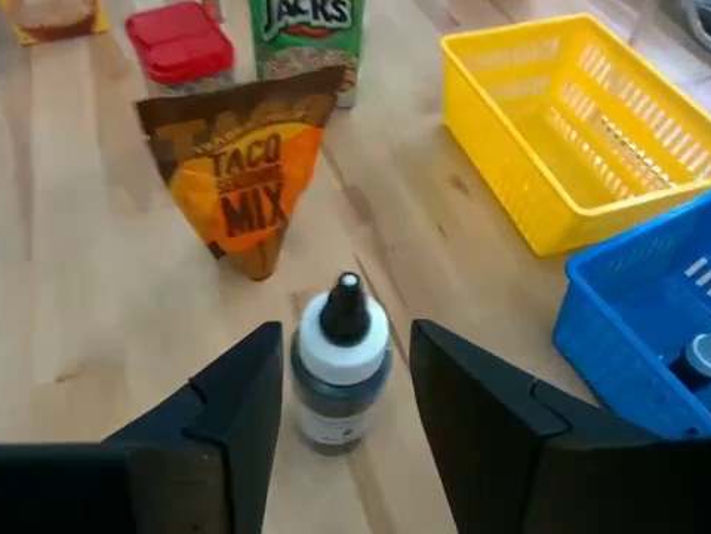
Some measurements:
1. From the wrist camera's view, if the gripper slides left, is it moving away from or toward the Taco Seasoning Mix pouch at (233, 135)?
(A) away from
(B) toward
B
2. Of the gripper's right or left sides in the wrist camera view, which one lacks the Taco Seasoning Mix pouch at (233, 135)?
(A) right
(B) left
A
